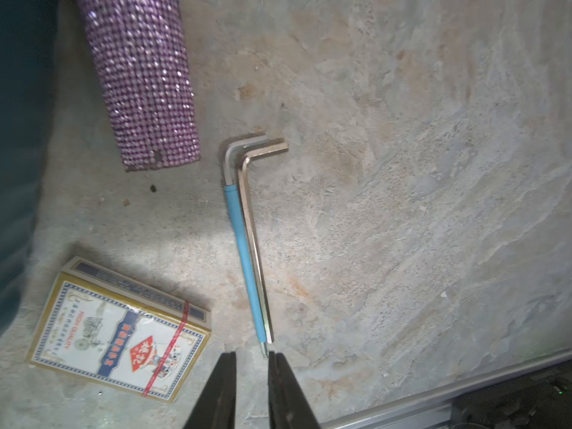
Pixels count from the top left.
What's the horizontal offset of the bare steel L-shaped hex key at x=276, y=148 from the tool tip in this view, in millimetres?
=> I'd say 11 mm to the right.
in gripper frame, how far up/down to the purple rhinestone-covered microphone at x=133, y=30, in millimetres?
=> It's 106 mm up.
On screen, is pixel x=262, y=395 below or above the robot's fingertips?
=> Pixel x=262, y=395 appears below the robot's fingertips in the 2D image.
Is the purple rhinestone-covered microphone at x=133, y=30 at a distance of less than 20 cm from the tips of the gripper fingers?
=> yes
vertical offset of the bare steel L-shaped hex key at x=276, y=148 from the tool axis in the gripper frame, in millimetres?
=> It's 61 mm up in the gripper's frame.
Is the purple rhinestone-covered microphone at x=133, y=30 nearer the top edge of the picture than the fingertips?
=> Yes.
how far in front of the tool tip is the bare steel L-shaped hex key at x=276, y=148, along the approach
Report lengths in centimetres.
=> Approx. 7.8 cm.
